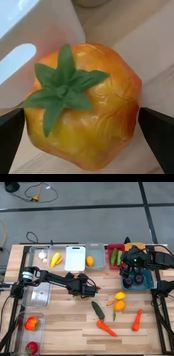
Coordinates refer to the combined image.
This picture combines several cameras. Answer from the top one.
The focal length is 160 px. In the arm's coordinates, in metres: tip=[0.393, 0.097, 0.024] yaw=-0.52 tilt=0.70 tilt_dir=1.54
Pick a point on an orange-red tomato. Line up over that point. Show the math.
Orange-red tomato: pixel (80, 106)
Spot straight below the gripper: (81, 115)
Gap right in the image ≈ 0.009 m
Gap up in the image ≈ 0.002 m
Image right, in the arm's axes = (cos(yaw), sin(yaw)) = (cos(-0.52), sin(-0.52)) = (0.868, -0.497)
Image up, in the arm's axes = (-sin(yaw), cos(yaw)) = (0.497, 0.868)
Move = gap right * image right + gap up * image up = 0.009 * (0.868, -0.497) + 0.002 * (0.497, 0.868) = (0.009, -0.003) m
New position = tip + move = (0.393, 0.097) + (0.009, -0.003) = (0.402, 0.094) m
Length of the move = sqrt(0.009^2 + (-0.003)^2) = 0.009 m
Lined up before moving (within 0.02 m)? 0.009 < 0.02, so yes
